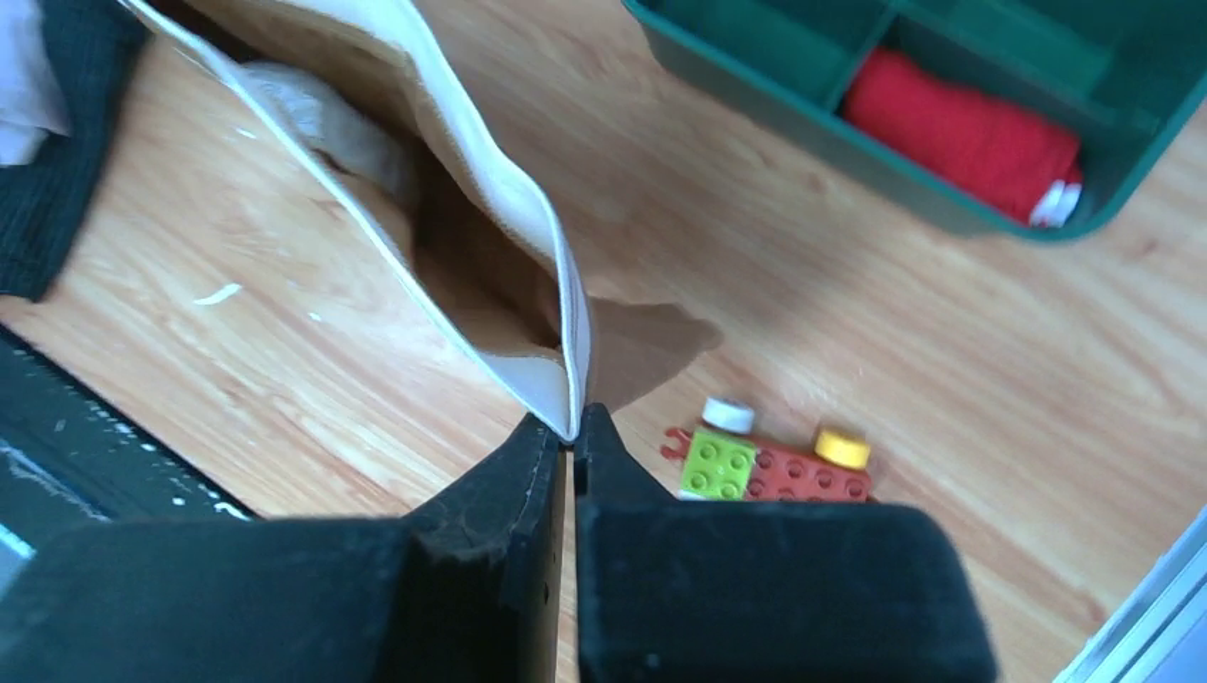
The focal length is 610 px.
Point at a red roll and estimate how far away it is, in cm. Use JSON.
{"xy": [968, 135], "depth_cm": 27.1}
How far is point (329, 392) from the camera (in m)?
0.39
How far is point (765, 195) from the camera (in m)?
0.34
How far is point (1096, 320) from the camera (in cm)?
32.1
